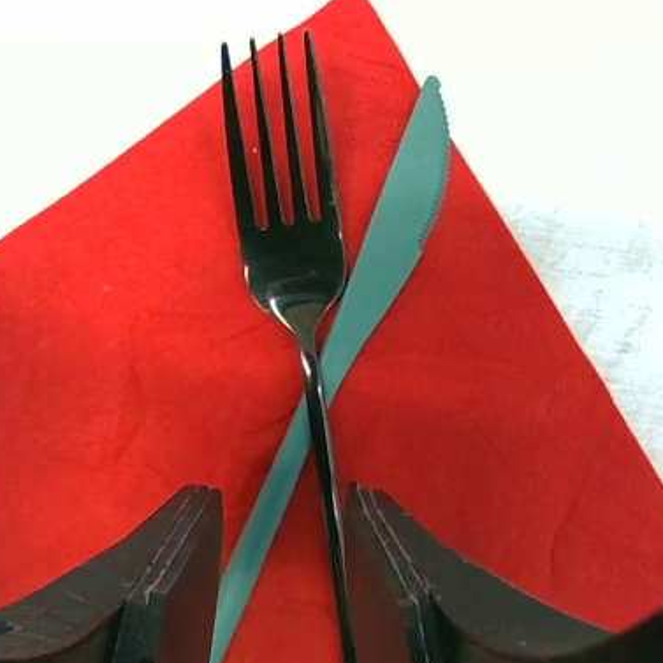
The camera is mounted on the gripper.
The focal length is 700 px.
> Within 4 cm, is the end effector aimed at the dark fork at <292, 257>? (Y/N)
Y
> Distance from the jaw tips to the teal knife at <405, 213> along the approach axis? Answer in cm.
5.4
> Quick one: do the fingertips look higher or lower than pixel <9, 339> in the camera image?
lower
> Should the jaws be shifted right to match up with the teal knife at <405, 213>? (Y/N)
Y
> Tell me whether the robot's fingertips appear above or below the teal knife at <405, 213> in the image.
below
